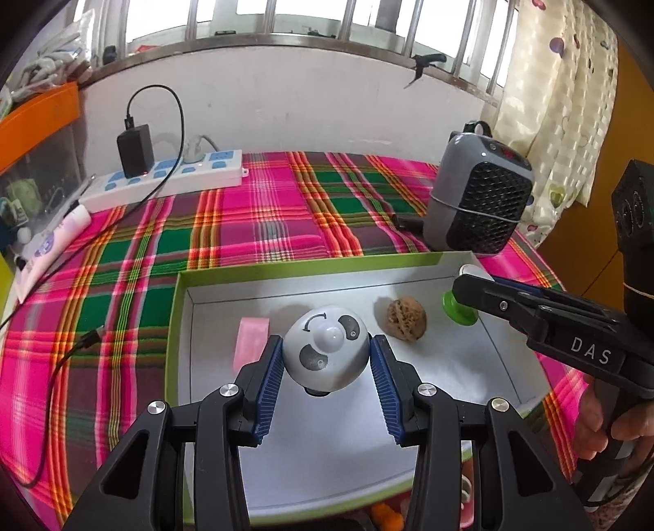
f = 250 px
How far into the scene is the white panda-faced ball toy @ (326, 347), counting from the camera in metres?
Answer:
0.108 metres
So how far away from us is the pink clip @ (251, 341) in this picture in metres?
Answer:
0.132 metres
Could you estimate how far the green-rimmed white tray @ (180, 286) is from the camera in metres?
Answer:
0.140 metres
How wide is the walnut @ (407, 319), so I know how far to open the claw in metres?
Answer:
0.028 metres
how far between the white panda-faced ball toy @ (326, 347) and the green-rimmed white tray @ (180, 286)
Answer in metres.
Answer:
0.101 metres
